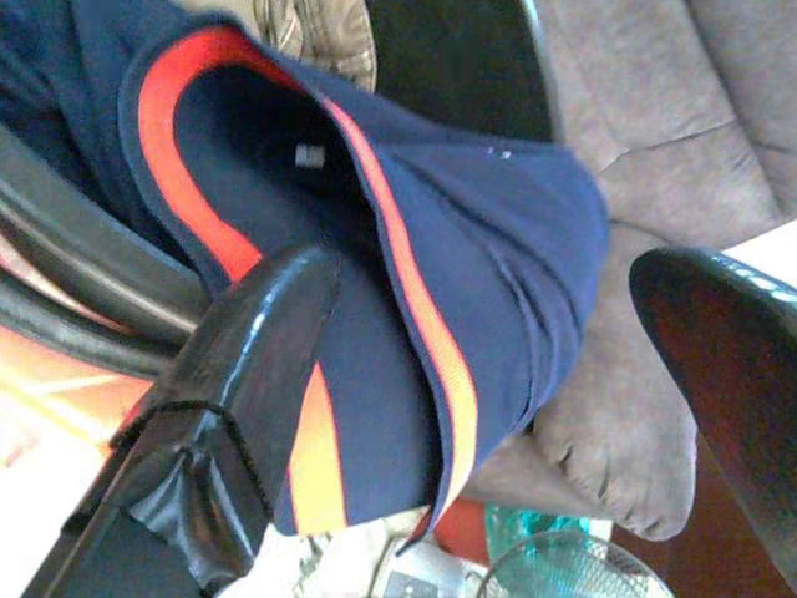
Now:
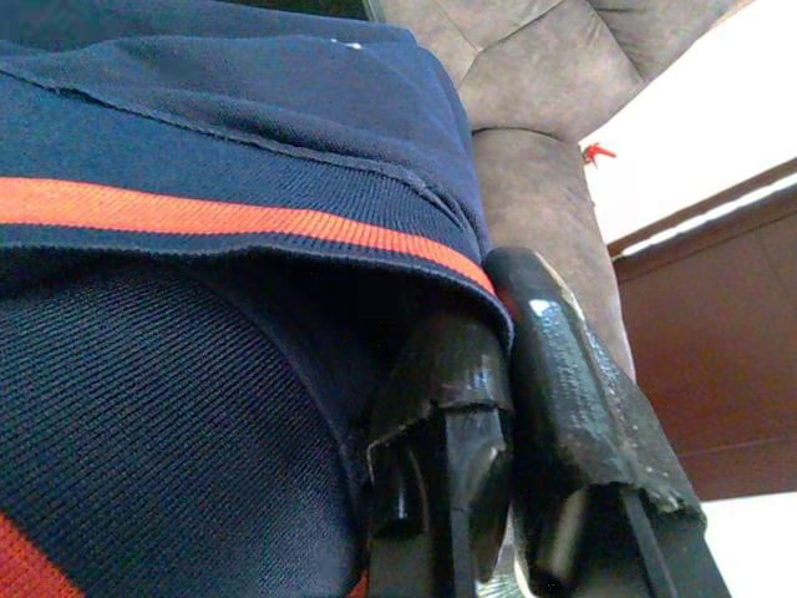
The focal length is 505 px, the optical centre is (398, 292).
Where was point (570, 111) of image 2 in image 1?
[699, 228]
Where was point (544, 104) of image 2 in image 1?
[674, 214]
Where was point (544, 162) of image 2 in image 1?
hidden
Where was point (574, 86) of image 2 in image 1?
[709, 205]
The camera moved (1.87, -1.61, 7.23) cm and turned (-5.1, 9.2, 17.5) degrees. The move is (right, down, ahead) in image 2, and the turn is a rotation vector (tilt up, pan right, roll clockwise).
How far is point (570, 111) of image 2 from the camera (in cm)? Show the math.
Same point in image 1: (699, 228)
Lens distortion: small
Corrected for the turn = (699, 228) rotated by (5.1, -9.2, -17.5) degrees = (567, 117)
Parallax in y = 117 - 111 = 6 px, too small to triangulate
Depth ≈ 91.6 cm
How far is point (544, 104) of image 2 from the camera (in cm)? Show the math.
Same point in image 1: (674, 214)
Lens distortion: small
Corrected for the turn = (674, 214) rotated by (5.1, -9.2, -17.5) degrees = (542, 110)
Parallax in y = 110 - 104 = 6 px, too small to triangulate
Depth ≈ 89.9 cm
